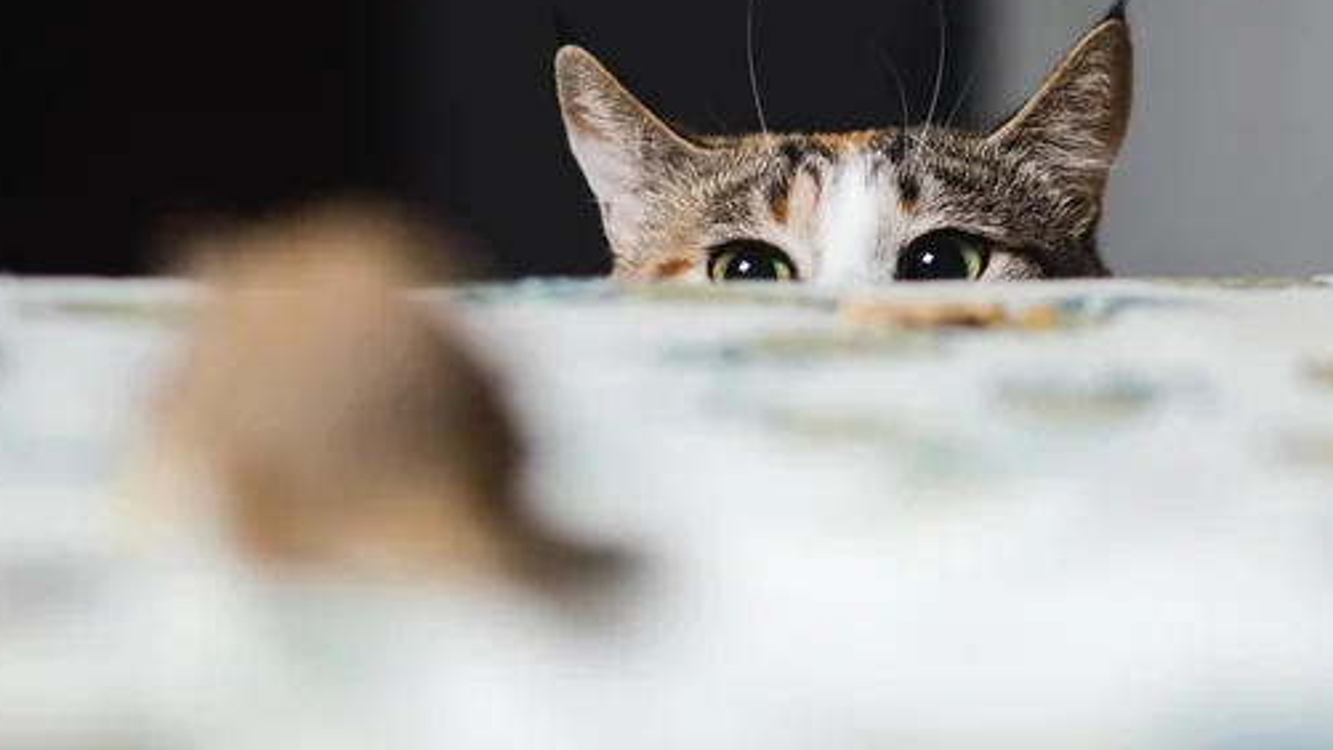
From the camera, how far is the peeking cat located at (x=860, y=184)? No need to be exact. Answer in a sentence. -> The distance from the camera to the peeking cat located at (x=860, y=184) is 52 cm.
